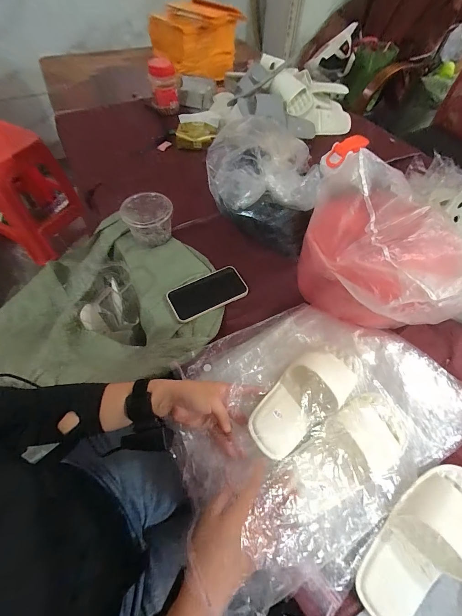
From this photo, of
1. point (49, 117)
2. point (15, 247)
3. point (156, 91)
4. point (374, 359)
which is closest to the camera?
point (374, 359)

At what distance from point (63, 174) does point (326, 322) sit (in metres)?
1.39

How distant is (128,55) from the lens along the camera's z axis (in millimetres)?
1076

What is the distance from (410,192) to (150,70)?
0.87 metres

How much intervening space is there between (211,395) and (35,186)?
1.49 metres

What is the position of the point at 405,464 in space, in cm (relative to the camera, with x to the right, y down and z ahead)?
(25.6, 23.1, 41.3)

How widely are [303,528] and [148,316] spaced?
16.91 inches

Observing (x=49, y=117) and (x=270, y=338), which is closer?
(x=270, y=338)

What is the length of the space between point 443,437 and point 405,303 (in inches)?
8.67

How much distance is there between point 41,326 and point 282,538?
2.016ft

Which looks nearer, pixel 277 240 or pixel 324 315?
pixel 324 315

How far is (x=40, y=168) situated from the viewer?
125.1cm

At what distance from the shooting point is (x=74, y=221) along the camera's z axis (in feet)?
4.33

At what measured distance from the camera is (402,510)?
1.269ft

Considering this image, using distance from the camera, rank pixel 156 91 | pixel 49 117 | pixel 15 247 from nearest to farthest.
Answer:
pixel 156 91, pixel 15 247, pixel 49 117

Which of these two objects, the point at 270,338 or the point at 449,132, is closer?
the point at 270,338

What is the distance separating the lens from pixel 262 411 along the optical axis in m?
0.42

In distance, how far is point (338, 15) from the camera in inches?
60.69

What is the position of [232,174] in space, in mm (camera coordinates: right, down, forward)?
(3, -278, 586)

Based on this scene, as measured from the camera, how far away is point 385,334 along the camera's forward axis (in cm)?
53.0

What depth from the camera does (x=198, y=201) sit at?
1.11 m

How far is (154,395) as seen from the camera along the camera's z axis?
40.3cm

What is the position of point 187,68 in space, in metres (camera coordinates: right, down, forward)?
(-0.173, -0.962, 1.126)
